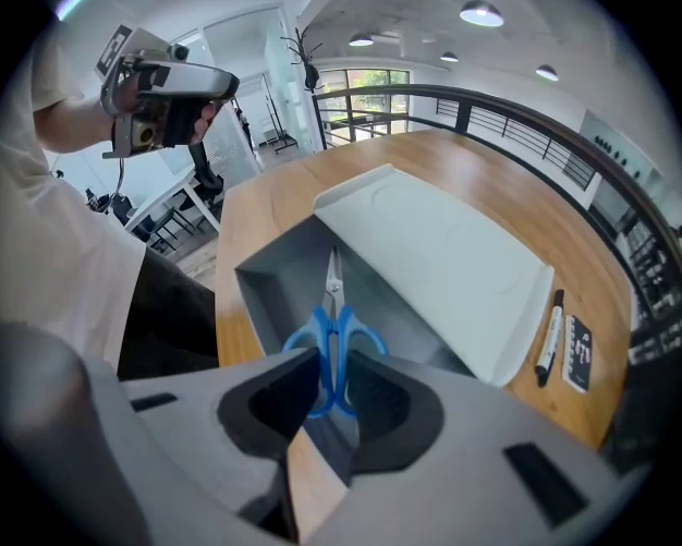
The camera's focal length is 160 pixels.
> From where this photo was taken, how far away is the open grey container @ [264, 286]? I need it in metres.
0.218m
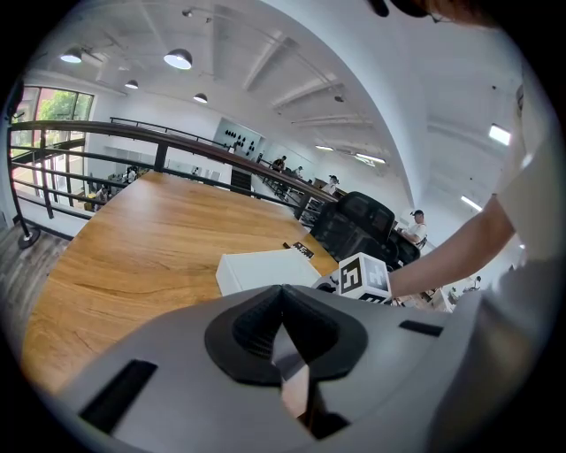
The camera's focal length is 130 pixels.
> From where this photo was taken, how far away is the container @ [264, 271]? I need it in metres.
0.294m
